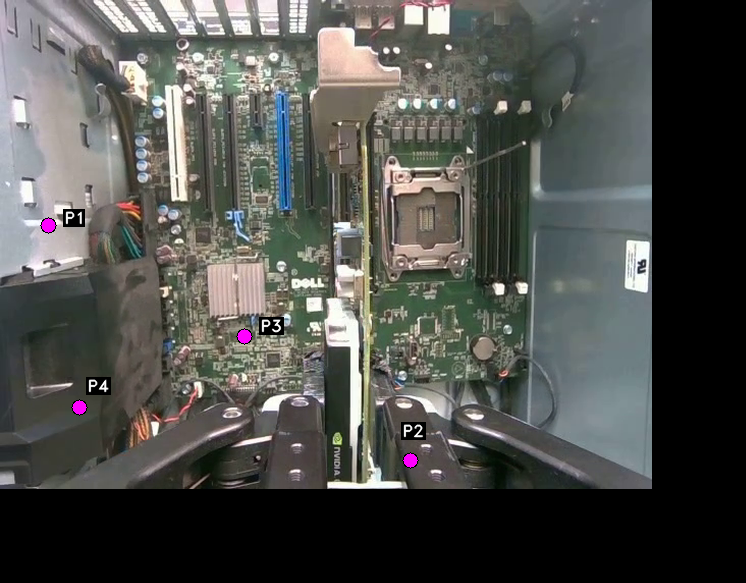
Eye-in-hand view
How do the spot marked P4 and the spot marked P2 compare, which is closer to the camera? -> The spot marked P2
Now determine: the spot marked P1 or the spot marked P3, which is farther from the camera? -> The spot marked P3
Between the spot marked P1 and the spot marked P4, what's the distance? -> Roughly 9.6 centimetres
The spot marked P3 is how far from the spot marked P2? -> Roughly 26.8 centimetres
